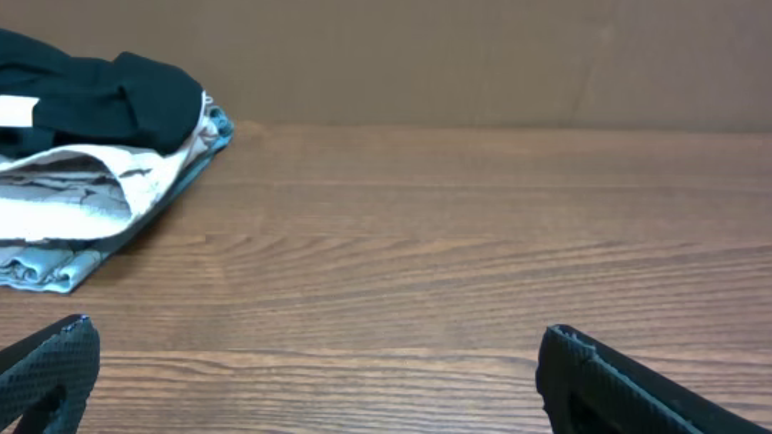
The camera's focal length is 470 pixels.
How far am I from the black fabric @ (124, 100), measured at the fingertips? [millimetres] No need to be exact.
346 mm
